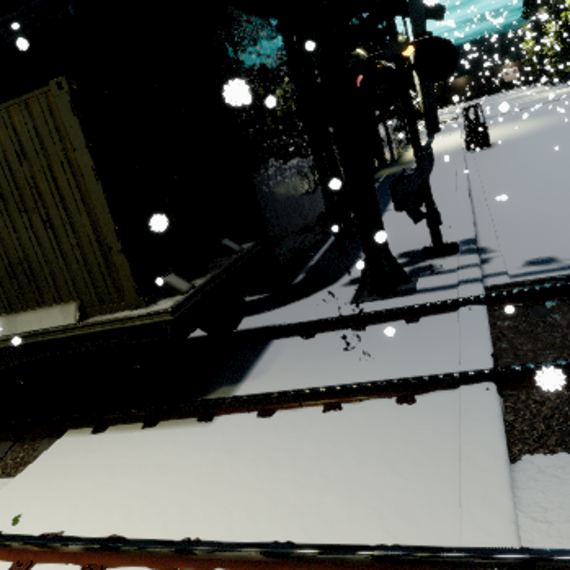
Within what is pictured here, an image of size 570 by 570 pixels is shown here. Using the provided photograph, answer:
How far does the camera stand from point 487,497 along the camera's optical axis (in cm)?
386

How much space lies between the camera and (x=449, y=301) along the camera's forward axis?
23.8 ft

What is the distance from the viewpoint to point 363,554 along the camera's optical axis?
3530mm

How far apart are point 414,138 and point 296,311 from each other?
3.81 m

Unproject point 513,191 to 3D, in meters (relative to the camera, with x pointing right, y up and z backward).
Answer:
(6.44, 2.67, -14.74)

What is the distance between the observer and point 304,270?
1171 cm

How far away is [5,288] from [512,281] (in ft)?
24.0

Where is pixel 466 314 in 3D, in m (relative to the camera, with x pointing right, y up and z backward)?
(2.39, -0.37, -6.97)

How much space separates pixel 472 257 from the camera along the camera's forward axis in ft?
30.2

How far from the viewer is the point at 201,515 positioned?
461 centimetres

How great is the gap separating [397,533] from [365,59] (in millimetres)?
7818

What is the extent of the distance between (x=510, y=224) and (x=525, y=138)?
655 inches

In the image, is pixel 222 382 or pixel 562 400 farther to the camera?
pixel 222 382

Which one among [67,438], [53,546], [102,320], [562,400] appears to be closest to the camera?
[53,546]

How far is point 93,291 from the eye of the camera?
625cm

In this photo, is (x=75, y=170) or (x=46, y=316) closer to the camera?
(x=75, y=170)

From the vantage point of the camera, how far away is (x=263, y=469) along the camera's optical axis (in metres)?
4.98

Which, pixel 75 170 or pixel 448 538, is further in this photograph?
pixel 75 170

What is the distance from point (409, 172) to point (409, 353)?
4303mm

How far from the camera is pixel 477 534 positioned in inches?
141

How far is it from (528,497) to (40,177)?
18.9 feet

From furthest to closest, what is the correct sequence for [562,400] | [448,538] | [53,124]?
1. [53,124]
2. [562,400]
3. [448,538]

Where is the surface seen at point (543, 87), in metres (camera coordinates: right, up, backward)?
(36.84, 28.45, -74.11)
